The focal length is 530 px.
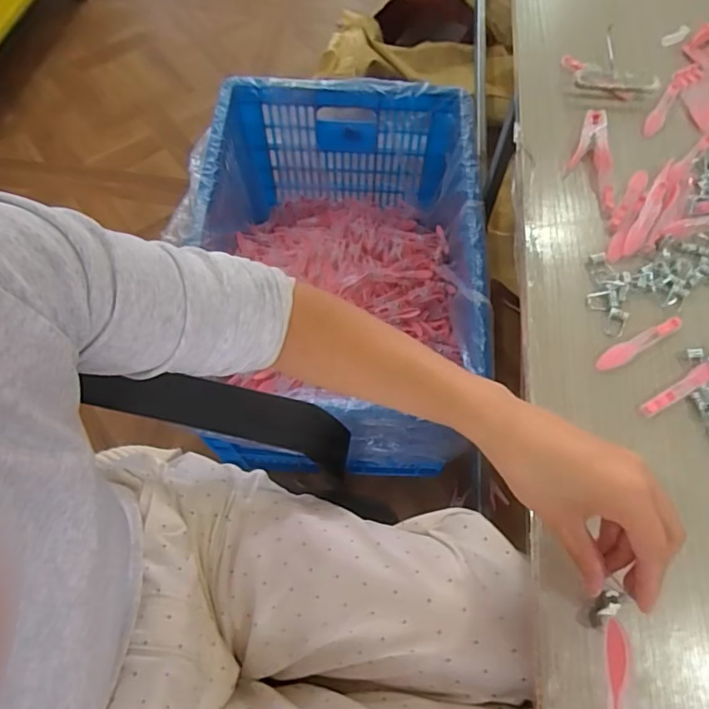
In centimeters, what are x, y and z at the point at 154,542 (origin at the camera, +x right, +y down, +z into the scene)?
(-16.4, 15.4, 43.9)

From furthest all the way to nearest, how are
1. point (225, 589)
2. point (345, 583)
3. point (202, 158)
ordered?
1. point (202, 158)
2. point (225, 589)
3. point (345, 583)

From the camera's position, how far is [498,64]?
1.507 meters

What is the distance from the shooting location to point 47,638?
10.39 inches

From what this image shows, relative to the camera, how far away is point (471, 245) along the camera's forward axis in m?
0.887

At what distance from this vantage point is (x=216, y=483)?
0.521 metres

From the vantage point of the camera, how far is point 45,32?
1693mm

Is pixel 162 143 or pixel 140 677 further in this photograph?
pixel 162 143

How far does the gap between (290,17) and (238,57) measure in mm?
230

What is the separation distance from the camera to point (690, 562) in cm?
35.3

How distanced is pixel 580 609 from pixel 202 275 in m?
0.310

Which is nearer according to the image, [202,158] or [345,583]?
[345,583]

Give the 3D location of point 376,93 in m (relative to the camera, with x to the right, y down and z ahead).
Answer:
(0.043, -0.509, 1.043)

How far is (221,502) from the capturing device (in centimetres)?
50.6

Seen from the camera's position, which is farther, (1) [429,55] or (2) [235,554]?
(1) [429,55]

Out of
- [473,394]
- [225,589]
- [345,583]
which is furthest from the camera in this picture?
[225,589]

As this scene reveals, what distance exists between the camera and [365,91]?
104.6cm

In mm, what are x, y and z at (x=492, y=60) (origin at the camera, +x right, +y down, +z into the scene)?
(390, -832, 1508)

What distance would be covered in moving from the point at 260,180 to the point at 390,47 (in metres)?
0.544

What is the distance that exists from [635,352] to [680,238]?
12.1 centimetres

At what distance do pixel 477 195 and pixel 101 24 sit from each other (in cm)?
152.8

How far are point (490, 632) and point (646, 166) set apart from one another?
1.384ft

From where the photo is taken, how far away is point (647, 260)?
1.439 ft
